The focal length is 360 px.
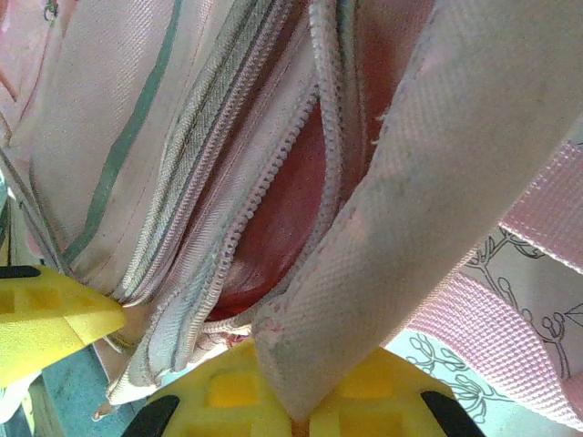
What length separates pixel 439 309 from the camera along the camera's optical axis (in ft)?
0.386

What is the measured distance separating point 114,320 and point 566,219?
0.543 feet

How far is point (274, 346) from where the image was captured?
0.224 feet

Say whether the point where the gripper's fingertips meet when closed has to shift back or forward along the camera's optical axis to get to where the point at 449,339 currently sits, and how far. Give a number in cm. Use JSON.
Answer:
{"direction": "forward", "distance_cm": 2.2}

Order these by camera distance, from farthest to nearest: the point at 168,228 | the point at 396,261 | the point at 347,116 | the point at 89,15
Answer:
the point at 89,15
the point at 168,228
the point at 347,116
the point at 396,261

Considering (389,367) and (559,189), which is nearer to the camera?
(389,367)

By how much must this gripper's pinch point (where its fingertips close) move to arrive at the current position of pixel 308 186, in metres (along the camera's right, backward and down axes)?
(0.003, -0.013, -0.045)

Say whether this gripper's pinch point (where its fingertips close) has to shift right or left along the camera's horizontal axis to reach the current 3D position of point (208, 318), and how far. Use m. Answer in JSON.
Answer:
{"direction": "left", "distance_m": 0.029}

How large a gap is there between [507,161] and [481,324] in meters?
0.067

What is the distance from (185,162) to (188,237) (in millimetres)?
27

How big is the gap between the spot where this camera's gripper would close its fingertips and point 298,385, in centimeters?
2.7

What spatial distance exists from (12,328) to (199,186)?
8.7 cm

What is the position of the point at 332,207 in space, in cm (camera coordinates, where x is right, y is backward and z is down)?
(1.0, -9.5, -0.3)

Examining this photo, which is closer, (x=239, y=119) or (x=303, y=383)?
(x=303, y=383)

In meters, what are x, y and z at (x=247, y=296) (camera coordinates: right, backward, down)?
(-0.015, -0.115, 0.025)

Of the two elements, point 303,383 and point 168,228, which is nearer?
point 303,383

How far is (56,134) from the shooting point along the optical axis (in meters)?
0.199

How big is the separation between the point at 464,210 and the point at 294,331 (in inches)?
1.50

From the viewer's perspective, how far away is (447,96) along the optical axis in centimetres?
6.2

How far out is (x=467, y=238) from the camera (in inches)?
2.62

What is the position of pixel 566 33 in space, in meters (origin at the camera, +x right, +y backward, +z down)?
(0.047, -0.061, -0.032)

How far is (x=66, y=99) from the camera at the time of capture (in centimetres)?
19.6

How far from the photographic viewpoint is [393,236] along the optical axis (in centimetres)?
6.3

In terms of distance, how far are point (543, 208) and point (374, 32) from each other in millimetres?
70

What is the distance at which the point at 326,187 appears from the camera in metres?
0.095

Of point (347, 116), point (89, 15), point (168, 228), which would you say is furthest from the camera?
point (89, 15)

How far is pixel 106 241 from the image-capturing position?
0.173 m
